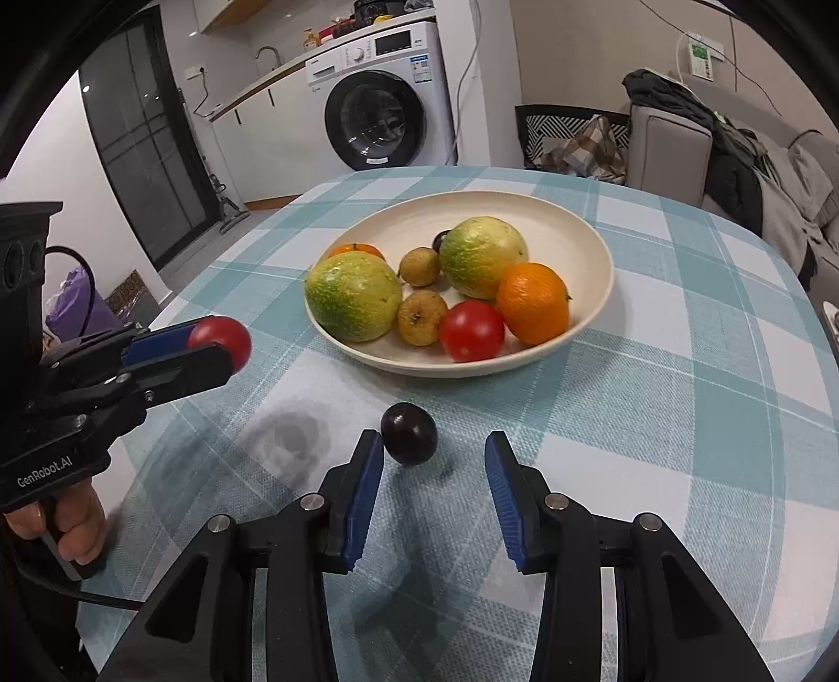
(1) hey, in this photo is the bowl at x=560, y=240 on the left or right side of the large yellow-green fruit at x=354, y=292?
Solution: Right
(2) Hey, can you tell me if the large yellow-green fruit at x=354, y=292 is wider than 2 cm?
Solution: Yes
(3) With respect to the camera, is the bowl at x=560, y=240 moved farther or closer when it's brought to the red tomato at x=473, y=325?
Solution: Closer
